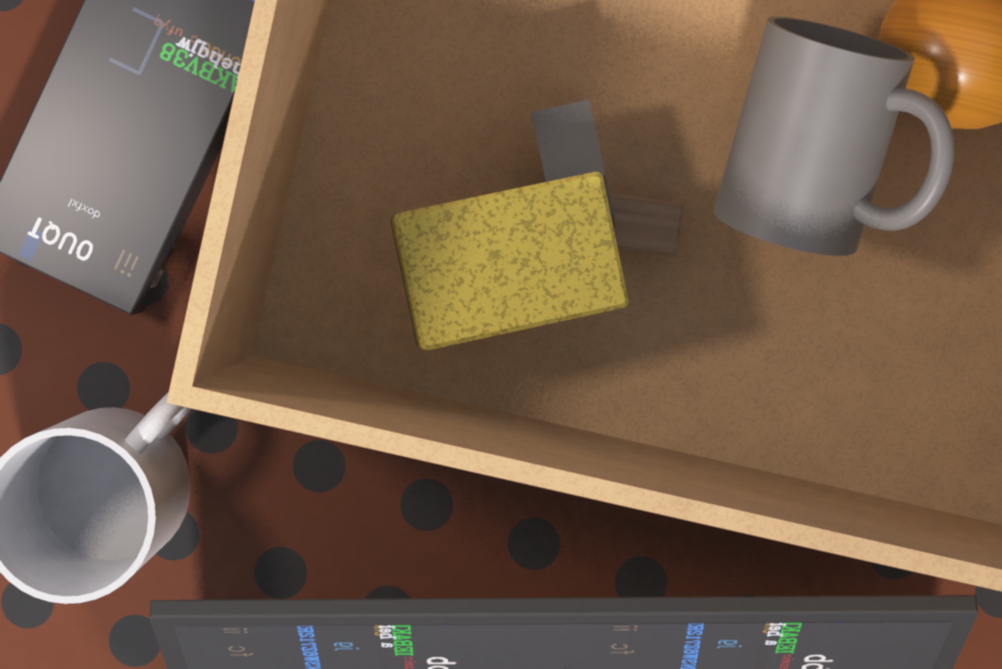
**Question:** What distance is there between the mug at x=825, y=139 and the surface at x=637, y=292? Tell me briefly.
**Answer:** Looks like 143 mm.

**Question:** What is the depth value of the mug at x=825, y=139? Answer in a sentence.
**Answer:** It's roughly 995 mm from the lens.

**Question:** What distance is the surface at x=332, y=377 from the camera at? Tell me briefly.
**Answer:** 1075 mm from the camera.

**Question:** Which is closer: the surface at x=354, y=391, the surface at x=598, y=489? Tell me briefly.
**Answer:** The surface at x=598, y=489, I think.

